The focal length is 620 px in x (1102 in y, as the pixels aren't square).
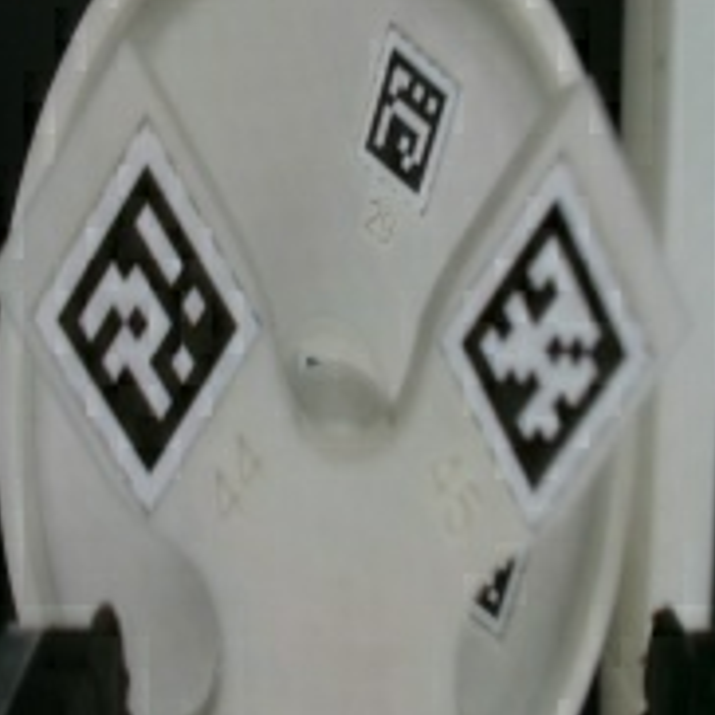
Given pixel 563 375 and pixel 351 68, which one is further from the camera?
pixel 351 68

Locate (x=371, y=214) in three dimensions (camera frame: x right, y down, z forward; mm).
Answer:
(5, -27, 206)

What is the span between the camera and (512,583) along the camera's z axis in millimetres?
223

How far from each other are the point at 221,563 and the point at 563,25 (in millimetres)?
161

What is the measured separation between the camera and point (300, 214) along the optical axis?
205mm

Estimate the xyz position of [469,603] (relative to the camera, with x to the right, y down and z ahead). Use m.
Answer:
(0.019, 0.023, 0.106)

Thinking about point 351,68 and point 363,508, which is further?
point 351,68

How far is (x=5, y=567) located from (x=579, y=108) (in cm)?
20.2

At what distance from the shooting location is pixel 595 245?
0.331ft

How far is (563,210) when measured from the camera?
0.327 feet

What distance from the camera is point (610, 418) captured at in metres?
0.104

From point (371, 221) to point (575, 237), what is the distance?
11.2cm

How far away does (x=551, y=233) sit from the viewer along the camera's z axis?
100 millimetres

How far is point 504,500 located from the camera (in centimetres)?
10.4

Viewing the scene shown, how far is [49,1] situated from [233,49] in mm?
59

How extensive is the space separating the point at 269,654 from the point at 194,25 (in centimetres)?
13.2

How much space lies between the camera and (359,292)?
209mm

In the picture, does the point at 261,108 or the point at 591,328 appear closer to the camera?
the point at 591,328

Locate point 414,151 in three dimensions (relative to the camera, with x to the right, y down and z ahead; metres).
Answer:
(0.019, -0.038, 0.205)

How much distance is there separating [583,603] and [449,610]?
0.423 feet

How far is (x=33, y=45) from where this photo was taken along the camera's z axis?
0.197 meters
